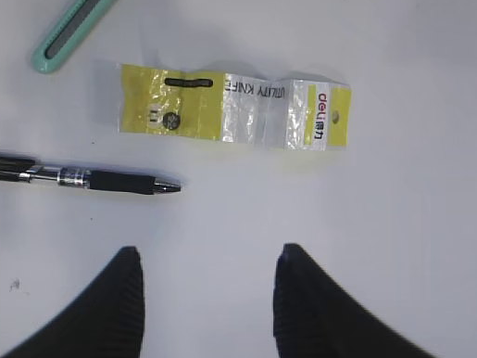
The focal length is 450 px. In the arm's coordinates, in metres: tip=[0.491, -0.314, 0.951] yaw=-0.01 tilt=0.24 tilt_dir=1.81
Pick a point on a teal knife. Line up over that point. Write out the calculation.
Teal knife: at (77, 22)
Where the gripper would land: (216, 155)
Error right in the image ≈ -0.080 m
Error up in the image ≈ 0.077 m
Image right, in the arm's axes = (cos(yaw), sin(yaw)) = (cos(-0.01), sin(-0.01)) = (1.000, -0.010)
Image up, in the arm's axes = (-sin(yaw), cos(yaw)) = (0.010, 1.000)
Move = error right * image right + error up * image up = -0.080 * (1.000, -0.010) + 0.077 * (0.010, 1.000) = (-0.079, 0.078) m
New position = tip + move = (0.491, -0.314) + (-0.079, 0.078) = (0.412, -0.236) m
Length of the move = sqrt((-0.079)^2 + 0.078^2) = 0.111 m
Lined up already (within 0.02 m)? 0.111 >= 0.02, so no
